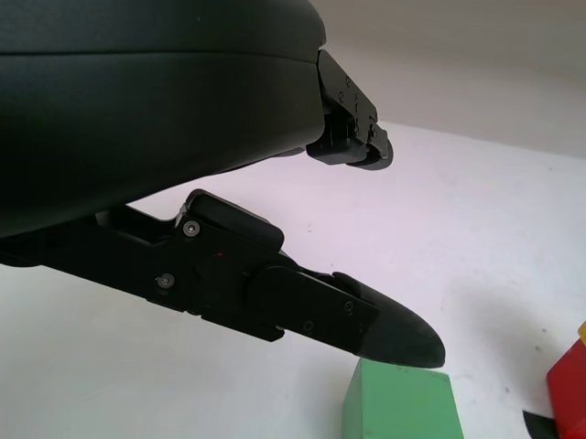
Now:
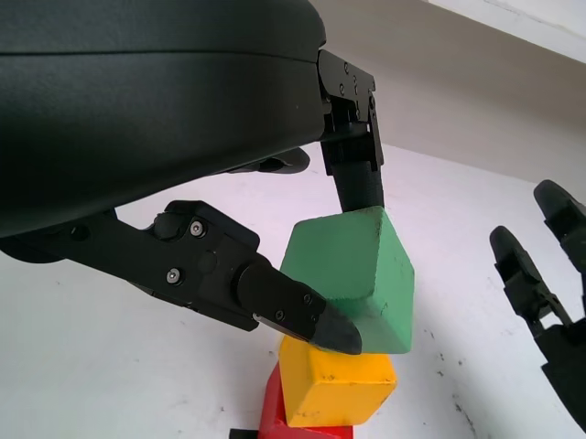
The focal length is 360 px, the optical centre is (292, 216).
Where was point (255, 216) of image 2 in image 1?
[479, 224]
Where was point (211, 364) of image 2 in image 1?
[482, 348]
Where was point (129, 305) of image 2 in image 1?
[394, 289]
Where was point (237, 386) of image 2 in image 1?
[515, 372]
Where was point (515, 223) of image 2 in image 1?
out of view
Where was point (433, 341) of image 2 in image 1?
out of view
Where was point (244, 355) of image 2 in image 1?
[512, 345]
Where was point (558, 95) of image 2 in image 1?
out of view
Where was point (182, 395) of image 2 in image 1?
[465, 370]
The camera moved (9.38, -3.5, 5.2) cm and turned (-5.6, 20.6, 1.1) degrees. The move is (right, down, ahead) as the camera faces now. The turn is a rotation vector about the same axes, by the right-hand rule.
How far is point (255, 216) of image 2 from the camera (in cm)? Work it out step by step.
Same point in image 1: (479, 224)
Lens distortion: small
Without the rotation = (479, 224) rotated by (5.6, -20.6, -1.1) degrees = (335, 187)
Parallax in x = 335 - 255 = 80 px
Pixels from centre = 335 - 292 = 43 px
Depth = (focal length * move right - pixels from centre * move ahead) / parallax = (360 * 9.38 - 43 * 5.2) / 80 = (3376.8 - 223.6) / 80 = 3153.2 / 80 = 39.4 cm
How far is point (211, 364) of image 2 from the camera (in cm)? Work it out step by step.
Same point in image 1: (482, 348)
Lens distortion: small
Without the rotation = (482, 348) rotated by (5.6, -20.6, -1.1) degrees = (336, 295)
Parallax in x = 336 - 211 = 125 px
Pixels from centre = 336 - 292 = 44 px
Depth = (focal length * move right - pixels from centre * move ahead) / parallax = (360 * 9.38 - 44 * 5.2) / 125 = (3376.8 - 228.8) / 125 = 3148 / 125 = 25.2 cm
